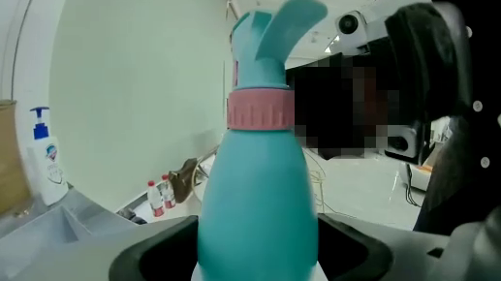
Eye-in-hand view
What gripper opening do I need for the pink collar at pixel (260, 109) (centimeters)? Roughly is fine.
I'd say 2cm.

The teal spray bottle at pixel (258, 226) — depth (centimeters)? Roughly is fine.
The camera is 7cm from the teal spray bottle at pixel (258, 226).

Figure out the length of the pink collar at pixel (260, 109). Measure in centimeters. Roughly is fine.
Around 4cm, longest side.

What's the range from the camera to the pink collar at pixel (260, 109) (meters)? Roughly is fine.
Around 0.08m.

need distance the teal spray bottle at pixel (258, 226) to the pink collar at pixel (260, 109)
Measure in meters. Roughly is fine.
It comes to 0.06m.

